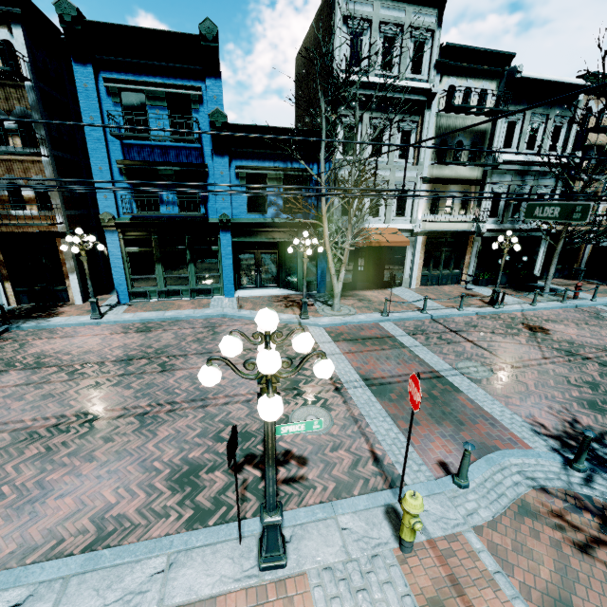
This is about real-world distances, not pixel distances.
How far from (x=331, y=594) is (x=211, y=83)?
54.0 ft

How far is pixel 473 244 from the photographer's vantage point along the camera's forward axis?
60.5ft

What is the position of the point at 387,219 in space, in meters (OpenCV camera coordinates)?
(4.66, -4.66, 16.84)

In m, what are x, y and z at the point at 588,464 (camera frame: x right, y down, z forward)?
(5.69, 3.21, 6.05)

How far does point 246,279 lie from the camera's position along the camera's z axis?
669 inches

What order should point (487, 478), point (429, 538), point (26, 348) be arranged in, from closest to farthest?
point (429, 538) < point (487, 478) < point (26, 348)

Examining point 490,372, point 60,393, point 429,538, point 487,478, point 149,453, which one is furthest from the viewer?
point 490,372

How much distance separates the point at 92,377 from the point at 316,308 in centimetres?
903

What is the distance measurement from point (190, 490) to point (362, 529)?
9.93 ft

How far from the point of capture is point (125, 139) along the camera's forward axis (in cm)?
1297

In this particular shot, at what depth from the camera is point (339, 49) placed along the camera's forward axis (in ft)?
45.3

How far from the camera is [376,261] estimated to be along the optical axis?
1834cm

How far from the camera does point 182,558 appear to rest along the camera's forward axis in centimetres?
426

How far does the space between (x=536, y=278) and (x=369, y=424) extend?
18991mm

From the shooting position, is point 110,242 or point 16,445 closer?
point 16,445

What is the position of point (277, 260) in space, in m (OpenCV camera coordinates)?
(-1.46, -2.42, 17.02)

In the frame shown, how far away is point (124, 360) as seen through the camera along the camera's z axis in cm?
975

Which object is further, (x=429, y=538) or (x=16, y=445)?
(x=16, y=445)

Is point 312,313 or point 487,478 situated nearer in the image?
point 487,478

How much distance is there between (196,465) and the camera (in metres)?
5.94

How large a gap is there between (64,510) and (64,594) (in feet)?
5.00

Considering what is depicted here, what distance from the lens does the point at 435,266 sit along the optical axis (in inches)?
737

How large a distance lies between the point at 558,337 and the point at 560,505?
9198 mm
